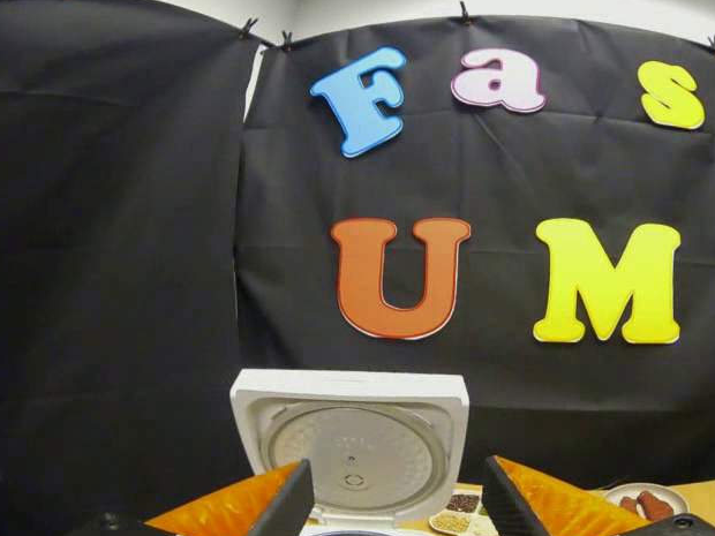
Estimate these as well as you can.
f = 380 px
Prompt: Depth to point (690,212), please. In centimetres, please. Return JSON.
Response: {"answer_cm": 55.9}

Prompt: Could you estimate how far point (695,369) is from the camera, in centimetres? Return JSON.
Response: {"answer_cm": 51.7}

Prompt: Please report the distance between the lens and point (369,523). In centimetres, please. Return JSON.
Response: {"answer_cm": 35.7}

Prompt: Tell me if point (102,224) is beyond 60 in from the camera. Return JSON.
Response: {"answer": false}

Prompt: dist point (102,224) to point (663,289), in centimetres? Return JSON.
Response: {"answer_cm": 119.9}

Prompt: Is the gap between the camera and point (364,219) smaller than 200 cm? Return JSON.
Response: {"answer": true}

